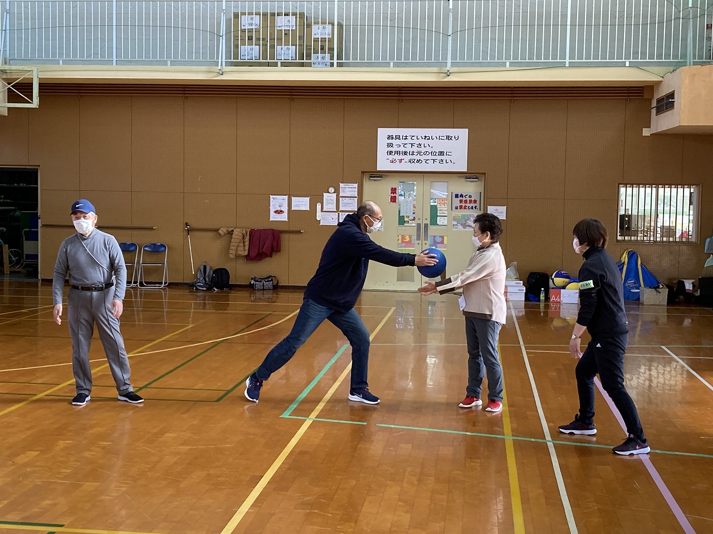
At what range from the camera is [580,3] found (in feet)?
45.5

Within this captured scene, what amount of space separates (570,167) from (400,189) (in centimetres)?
338

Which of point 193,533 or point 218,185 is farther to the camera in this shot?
point 218,185

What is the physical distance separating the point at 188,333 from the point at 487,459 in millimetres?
5501

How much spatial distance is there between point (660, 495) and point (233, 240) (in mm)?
11530

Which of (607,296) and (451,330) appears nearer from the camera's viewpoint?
(607,296)

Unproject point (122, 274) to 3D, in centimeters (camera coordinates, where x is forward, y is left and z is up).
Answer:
(569, 187, -6)

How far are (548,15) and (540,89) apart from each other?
136 centimetres

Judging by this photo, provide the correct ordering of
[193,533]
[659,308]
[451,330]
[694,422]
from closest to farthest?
[193,533], [694,422], [451,330], [659,308]

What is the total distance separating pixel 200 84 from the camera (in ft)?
46.4

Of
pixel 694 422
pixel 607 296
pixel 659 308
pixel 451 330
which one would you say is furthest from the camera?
pixel 659 308

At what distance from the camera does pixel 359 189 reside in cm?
1448

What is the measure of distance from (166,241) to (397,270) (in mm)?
4864

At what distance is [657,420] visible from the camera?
5477 mm

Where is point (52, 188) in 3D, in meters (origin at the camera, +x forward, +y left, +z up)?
(14.95, 6.41, 1.66)

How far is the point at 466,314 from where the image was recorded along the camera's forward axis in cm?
565

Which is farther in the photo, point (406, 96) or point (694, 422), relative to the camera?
point (406, 96)

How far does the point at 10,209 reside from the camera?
18484 millimetres

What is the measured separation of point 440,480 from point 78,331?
124 inches

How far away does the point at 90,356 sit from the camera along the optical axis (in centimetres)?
745

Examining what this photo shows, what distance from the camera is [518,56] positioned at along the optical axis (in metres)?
13.4

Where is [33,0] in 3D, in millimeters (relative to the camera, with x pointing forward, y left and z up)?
(13859, 6306, 5209)

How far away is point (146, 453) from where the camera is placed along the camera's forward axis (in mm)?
4523
